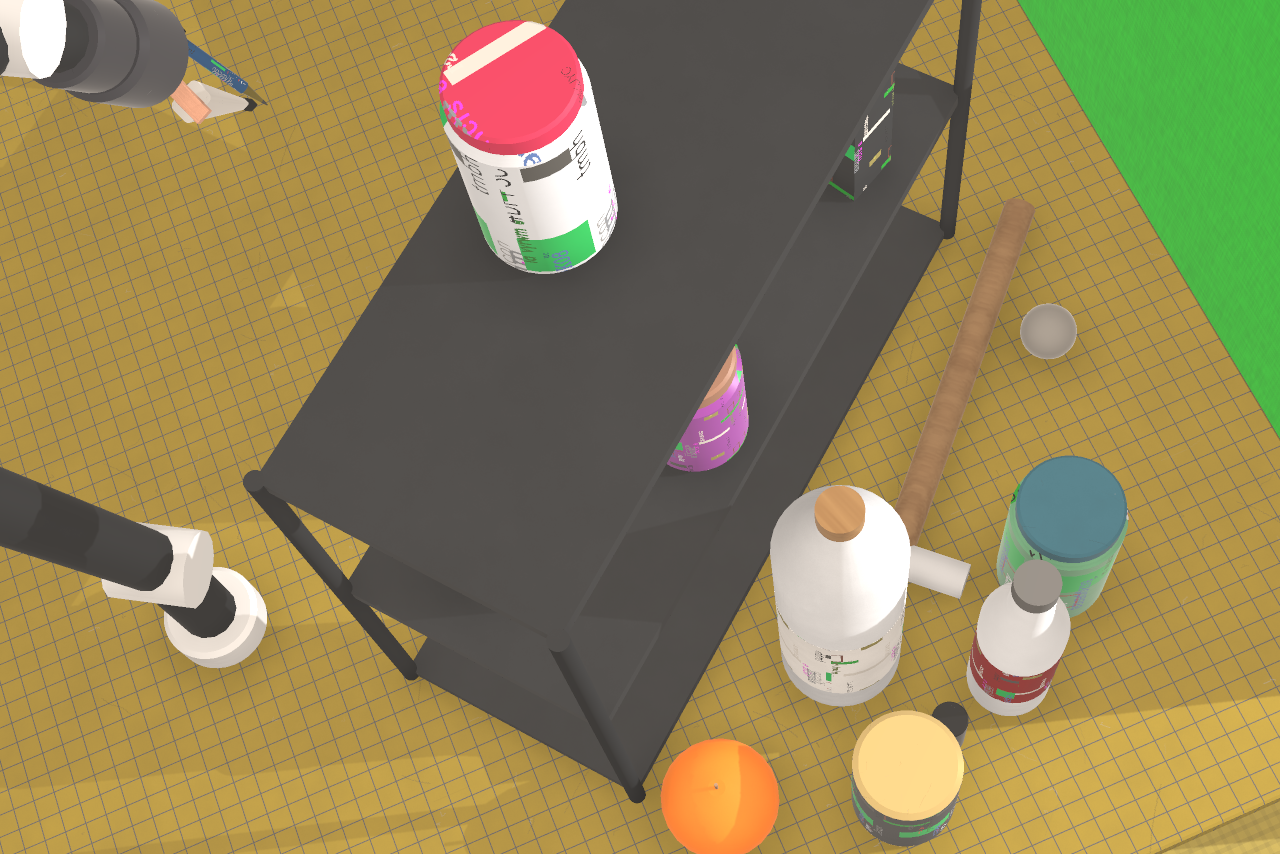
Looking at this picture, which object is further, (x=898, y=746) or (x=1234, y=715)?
(x=1234, y=715)

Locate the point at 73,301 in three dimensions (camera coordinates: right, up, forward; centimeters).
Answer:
(-47.1, 10.4, 159.5)

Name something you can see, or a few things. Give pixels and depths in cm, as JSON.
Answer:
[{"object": "bottle", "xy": [840, 592], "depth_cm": 117.7}]

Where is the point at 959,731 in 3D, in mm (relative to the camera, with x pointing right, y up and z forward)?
(223, -212, 1338)

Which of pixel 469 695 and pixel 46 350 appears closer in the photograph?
pixel 469 695

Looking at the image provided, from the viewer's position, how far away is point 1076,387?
1480 mm

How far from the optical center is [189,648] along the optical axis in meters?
1.44

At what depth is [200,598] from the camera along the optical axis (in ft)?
4.41

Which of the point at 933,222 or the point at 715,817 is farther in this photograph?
the point at 933,222

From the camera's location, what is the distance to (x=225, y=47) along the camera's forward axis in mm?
1674

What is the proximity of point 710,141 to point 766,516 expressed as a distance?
16.46 inches

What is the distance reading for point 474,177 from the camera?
99.7 centimetres

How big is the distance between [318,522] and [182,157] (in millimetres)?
361

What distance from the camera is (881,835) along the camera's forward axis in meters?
1.34

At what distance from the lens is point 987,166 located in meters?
1.56

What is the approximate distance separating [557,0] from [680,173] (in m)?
0.60

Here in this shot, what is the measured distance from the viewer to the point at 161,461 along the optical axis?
5.030 ft

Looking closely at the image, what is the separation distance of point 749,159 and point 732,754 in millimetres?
443
